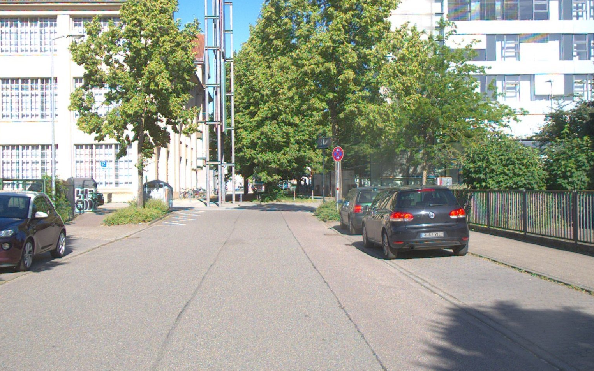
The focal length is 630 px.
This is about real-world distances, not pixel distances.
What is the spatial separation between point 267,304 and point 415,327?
2.15 m

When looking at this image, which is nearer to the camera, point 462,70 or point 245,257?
point 245,257

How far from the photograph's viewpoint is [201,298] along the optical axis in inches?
337

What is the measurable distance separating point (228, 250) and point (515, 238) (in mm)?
7190

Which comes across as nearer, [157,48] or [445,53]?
[157,48]

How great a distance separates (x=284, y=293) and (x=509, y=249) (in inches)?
259

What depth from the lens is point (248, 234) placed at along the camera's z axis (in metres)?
20.2

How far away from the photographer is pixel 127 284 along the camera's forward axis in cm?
1011

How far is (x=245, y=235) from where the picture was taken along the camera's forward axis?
19.6 meters

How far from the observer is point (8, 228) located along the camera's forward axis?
1171cm

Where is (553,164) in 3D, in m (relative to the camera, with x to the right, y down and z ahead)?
(8.31, -0.64, 20.64)

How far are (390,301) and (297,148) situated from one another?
41276mm

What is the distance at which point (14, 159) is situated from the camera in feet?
169

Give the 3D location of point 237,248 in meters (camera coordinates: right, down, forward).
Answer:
(-1.48, 1.51, 15.64)

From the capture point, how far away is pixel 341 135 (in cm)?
2908

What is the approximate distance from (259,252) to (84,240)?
22.3 feet

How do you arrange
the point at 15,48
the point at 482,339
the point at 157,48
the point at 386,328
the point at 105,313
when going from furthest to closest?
the point at 15,48 > the point at 157,48 > the point at 105,313 > the point at 386,328 > the point at 482,339

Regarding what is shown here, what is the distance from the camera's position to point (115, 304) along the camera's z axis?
8.38 m

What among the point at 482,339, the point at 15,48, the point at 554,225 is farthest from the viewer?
the point at 15,48

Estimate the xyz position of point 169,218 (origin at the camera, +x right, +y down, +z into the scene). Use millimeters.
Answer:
(-6098, 1481, 29798)

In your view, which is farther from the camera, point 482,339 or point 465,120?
point 465,120

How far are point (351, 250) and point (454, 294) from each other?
632cm

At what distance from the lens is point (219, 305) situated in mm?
8113
